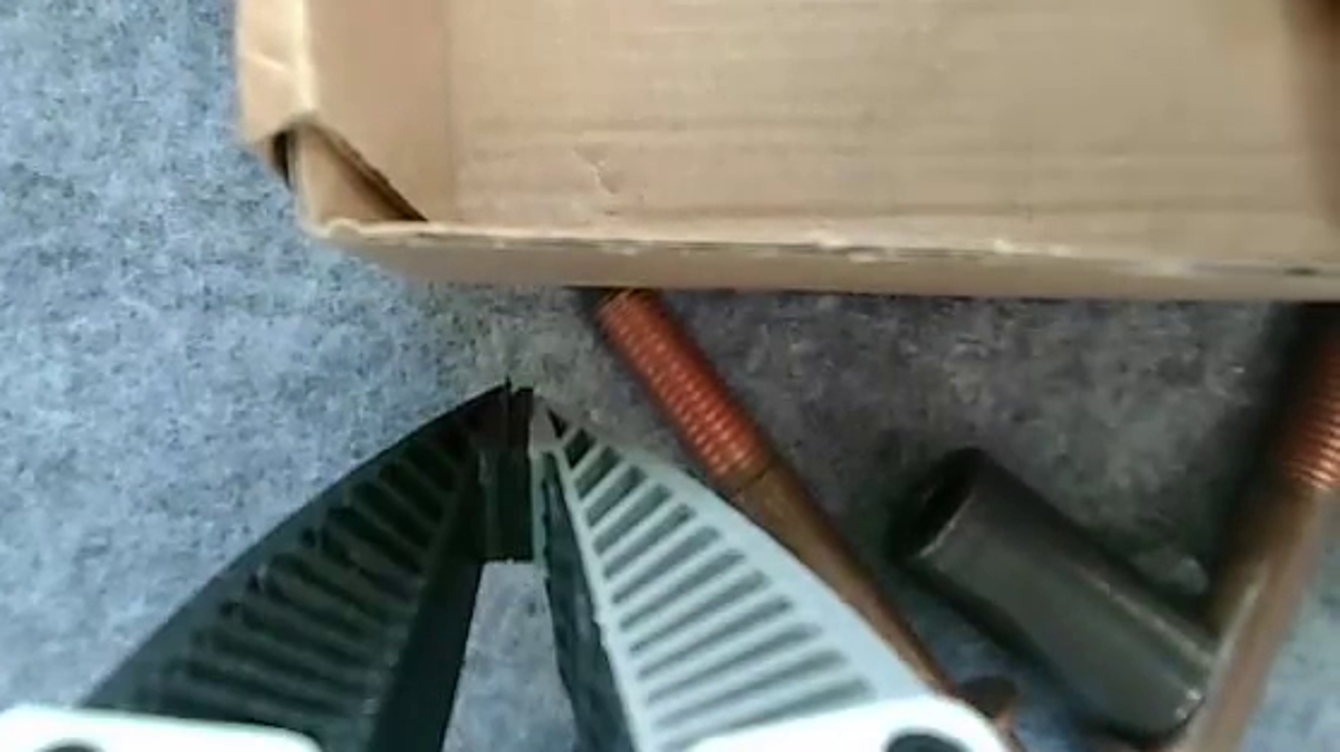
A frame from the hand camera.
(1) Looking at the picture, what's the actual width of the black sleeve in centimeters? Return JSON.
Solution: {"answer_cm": 1.5}
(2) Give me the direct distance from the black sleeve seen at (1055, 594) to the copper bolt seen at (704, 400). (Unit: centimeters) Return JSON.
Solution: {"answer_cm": 4.4}
